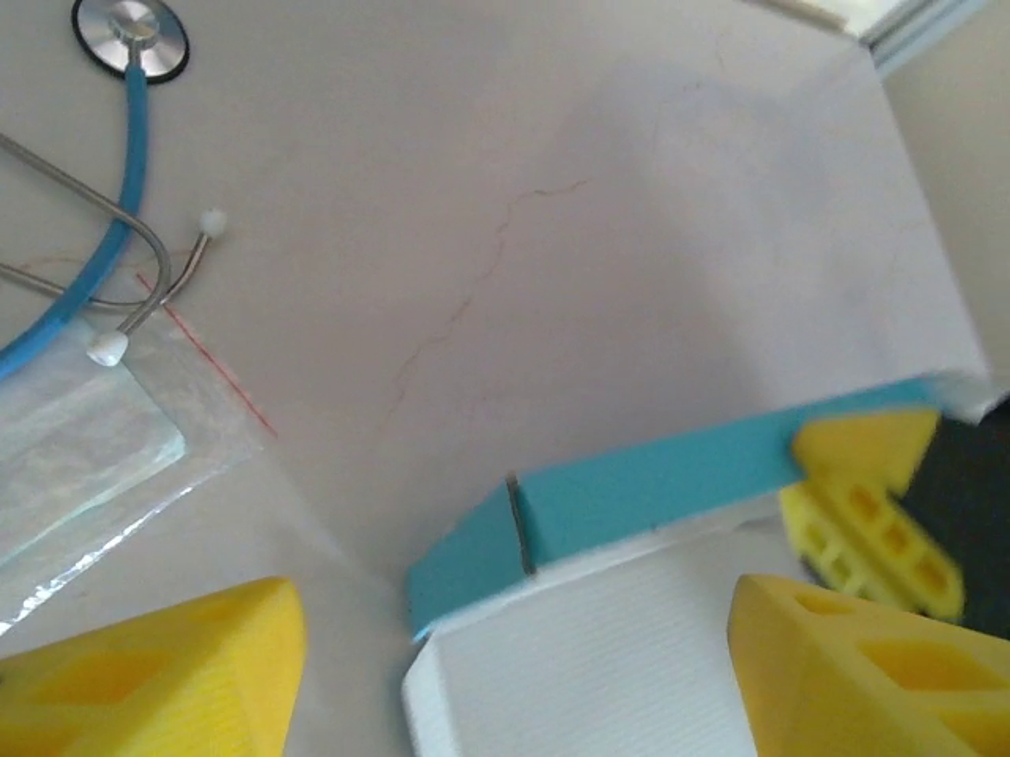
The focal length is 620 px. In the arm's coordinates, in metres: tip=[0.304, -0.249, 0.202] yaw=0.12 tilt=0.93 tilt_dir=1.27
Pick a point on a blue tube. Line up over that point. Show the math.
Blue tube: at (22, 350)
Going straight down, the gripper lands at: (298, 616)
Offset right in the image ≈ -0.108 m
Offset up in the image ≈ 0.091 m
Image right, in the arm's axes = (cos(yaw), sin(yaw)) = (cos(0.12), sin(0.12)) = (0.993, 0.120)
Image up, in the arm's axes = (-sin(yaw), cos(yaw)) = (-0.120, 0.993)
Move = offset right × image right + offset up × image up = -0.108 × (0.993, 0.120) + 0.091 × (-0.120, 0.993) = (-0.118, 0.077) m
Goal = tip + move = (0.304, -0.249) + (-0.118, 0.077) = (0.186, -0.172) m
Distance to move = √((-0.118)² + 0.077²) = 0.141 m
Lined up before the move (within 0.02 m)? 0.141 ≥ 0.02, so no
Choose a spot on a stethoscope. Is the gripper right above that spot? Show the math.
Stethoscope: at (134, 38)
Going straight down, the gripper lands at: (298, 616)
Offset right in the image ≈ -0.101 m
Offset up in the image ≈ 0.246 m
Image right, in the arm's axes = (cos(yaw), sin(yaw)) = (cos(0.12), sin(0.12)) = (0.993, 0.120)
Image up, in the arm's axes = (-sin(yaw), cos(yaw)) = (-0.120, 0.993)
Move = offset right × image right + offset up × image up = -0.101 × (0.993, 0.120) + 0.246 × (-0.120, 0.993) = (-0.130, 0.232) m
Goal = tip + move = (0.304, -0.249) + (-0.130, 0.232) = (0.174, -0.017) m
Distance to move = √((-0.130)² + 0.232²) = 0.266 m
Lined up (within 0.02 m)? 0.266 ≥ 0.02, so no
